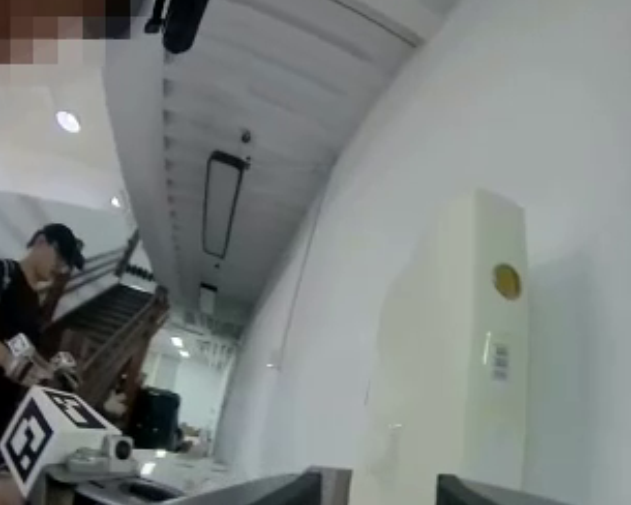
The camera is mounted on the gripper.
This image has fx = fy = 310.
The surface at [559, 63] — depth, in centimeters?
Depth: 37cm.
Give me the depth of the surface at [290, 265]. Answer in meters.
Somewhere near 2.27m.
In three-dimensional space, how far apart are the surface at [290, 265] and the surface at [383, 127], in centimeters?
They're about 125cm apart.
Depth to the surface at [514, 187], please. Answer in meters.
0.38m.
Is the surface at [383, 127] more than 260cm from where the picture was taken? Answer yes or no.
No.
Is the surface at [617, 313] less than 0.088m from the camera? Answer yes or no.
No.
